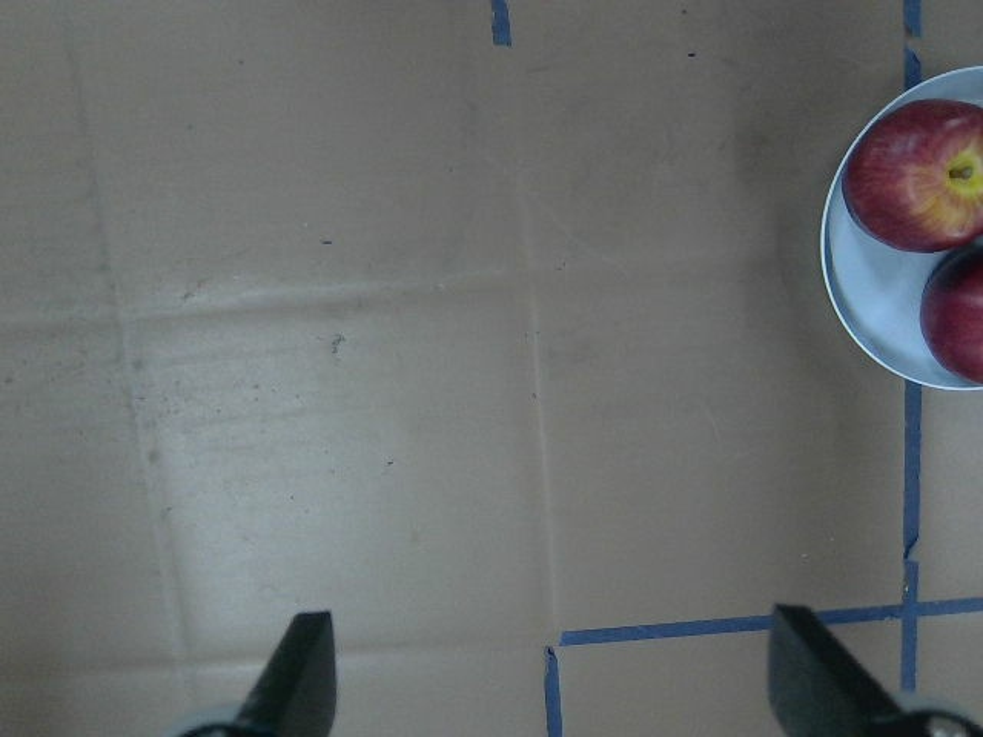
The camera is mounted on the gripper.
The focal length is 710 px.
What direction, left or right, puts the gripper in line with the red apple at x=913, y=180? Answer in a sentence.
Answer: The lateral correction needed for the red apple at x=913, y=180 is to the right.
vertical gripper-frame offset to the red apple at x=913, y=180? Use metres. Roughly is fine. Answer in a sentence.
Answer: On the wrist cam picture, the red apple at x=913, y=180 is away from where the fingers aim, vertically, by 0.13 metres up.
how far forward must the claw go to be level with the red apple at x=913, y=180
Use metres. Roughly is fine. Answer in a sentence.
Answer: Only counting the approach direction, the red apple at x=913, y=180 is forward of the fingertip plane by 0.21 metres.
